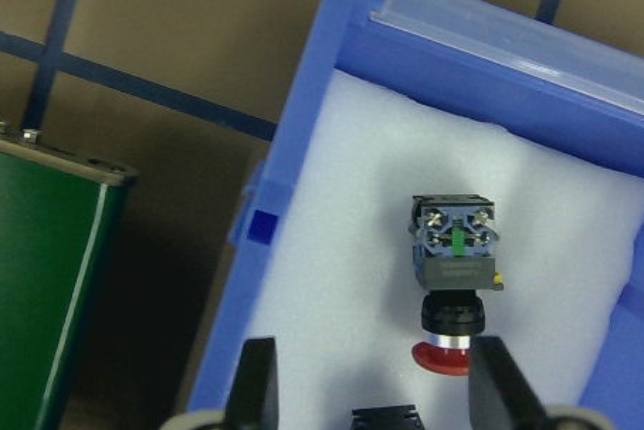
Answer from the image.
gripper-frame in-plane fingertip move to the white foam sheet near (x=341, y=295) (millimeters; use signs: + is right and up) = -4, -41
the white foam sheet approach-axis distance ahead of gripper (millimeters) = 166
